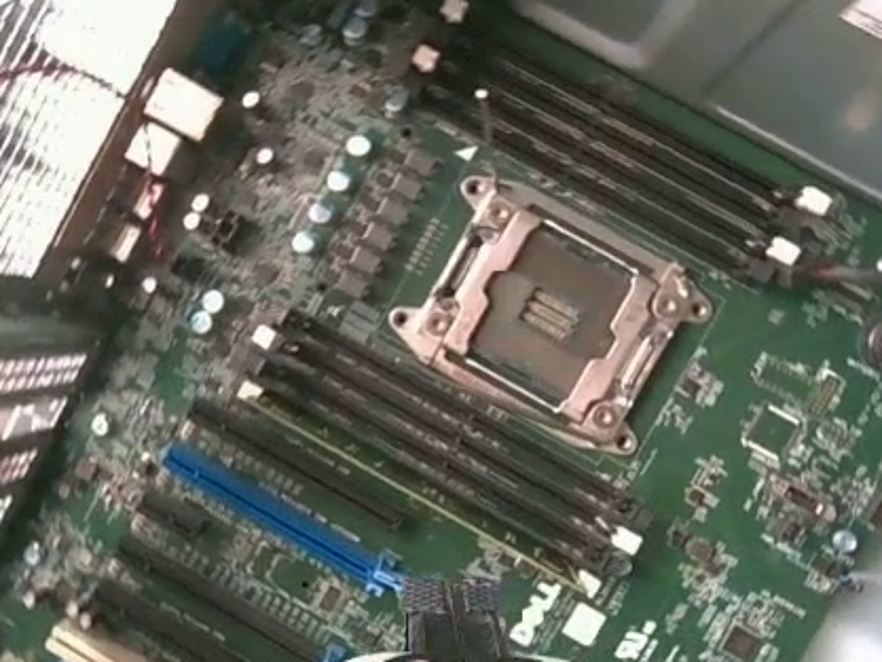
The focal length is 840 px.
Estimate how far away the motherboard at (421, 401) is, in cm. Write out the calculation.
Actual size ~ 29.3 cm
Endpoints: (124, 293), (857, 561)
Apparent size = sqrt((857 - 124)**2 + (561 - 293)**2) = 780 px
Distance = focal length * actual size / apparent size = 840 * 29.3 / 780 = 31.6 cm
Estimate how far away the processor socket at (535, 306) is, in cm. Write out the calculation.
Actual size ~ 8.4 cm
Endpoints: (448, 261), (652, 368)
Apparent size = sqrt((652 - 448)**2 + (368 - 261)**2) = 230 px
Distance = focal length * actual size / apparent size = 840 * 8.4 / 230 = 30.7 cm
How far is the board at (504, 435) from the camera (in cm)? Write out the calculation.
Actual size ~ 28.7 cm
Endpoints: (133, 291), (847, 568)
Apparent size = sqrt((847 - 133)**2 + (568 - 291)**2) = 766 px
Distance = focal length * actual size / apparent size = 840 * 28.7 / 766 = 31.5 cm
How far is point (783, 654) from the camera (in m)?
0.305
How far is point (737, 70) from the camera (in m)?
0.266
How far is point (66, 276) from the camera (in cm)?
29.9
